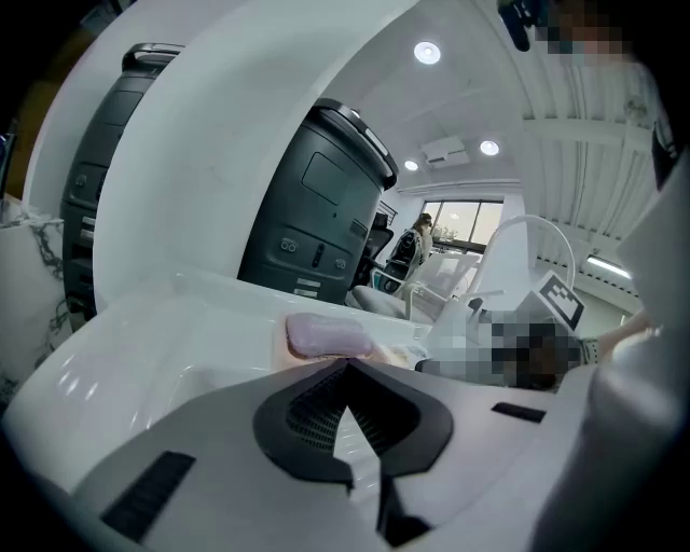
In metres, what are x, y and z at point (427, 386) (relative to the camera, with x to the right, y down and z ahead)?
(0.041, 0.055, 0.067)

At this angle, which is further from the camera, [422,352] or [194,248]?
[422,352]

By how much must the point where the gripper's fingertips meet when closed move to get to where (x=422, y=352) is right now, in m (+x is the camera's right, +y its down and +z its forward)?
(0.139, 0.089, 0.166)

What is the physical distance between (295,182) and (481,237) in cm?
567.7

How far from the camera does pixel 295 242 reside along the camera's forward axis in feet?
1.65

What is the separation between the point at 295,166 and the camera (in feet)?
1.38

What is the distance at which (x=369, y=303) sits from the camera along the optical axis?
0.82 metres

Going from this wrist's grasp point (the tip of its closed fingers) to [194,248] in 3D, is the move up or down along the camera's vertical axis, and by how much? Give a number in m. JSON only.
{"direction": "up", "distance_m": 0.087}

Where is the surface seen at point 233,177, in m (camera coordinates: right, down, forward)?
(-0.128, -0.115, 0.147)

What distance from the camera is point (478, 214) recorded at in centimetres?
421.9

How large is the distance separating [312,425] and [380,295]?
915 millimetres

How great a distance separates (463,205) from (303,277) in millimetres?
6550

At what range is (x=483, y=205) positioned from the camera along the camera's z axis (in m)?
4.12

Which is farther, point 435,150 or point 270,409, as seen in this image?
point 435,150

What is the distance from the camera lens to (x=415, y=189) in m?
5.84

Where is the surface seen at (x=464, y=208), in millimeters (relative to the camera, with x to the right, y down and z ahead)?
(4177, -2419, 4698)

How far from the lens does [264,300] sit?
187 mm

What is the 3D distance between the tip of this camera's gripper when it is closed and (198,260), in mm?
199

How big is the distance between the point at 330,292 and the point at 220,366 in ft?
1.90

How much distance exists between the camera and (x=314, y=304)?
22.8 centimetres

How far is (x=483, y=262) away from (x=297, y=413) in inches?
15.22

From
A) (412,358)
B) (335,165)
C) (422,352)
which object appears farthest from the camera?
(335,165)

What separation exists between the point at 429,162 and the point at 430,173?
616 mm

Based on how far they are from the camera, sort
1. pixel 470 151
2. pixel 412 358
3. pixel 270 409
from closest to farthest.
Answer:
pixel 270 409
pixel 412 358
pixel 470 151

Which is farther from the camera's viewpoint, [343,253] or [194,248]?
[343,253]

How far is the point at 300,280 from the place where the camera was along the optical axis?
1.834 feet

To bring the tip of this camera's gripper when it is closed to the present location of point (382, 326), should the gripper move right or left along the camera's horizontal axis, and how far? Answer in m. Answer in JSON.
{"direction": "right", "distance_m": 0.058}
